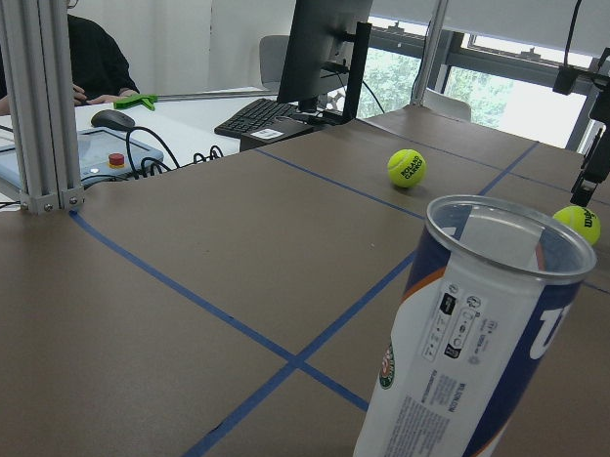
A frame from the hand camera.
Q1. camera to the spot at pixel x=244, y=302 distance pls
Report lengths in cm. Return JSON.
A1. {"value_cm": 47.2}

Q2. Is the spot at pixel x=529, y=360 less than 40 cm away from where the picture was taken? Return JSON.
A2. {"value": true}

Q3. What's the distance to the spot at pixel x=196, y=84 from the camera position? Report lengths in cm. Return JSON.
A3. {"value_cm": 242.0}

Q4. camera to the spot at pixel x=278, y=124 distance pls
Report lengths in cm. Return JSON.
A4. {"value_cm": 119.4}

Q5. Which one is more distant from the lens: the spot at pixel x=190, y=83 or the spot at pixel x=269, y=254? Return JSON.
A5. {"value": "spot at pixel x=190, y=83"}

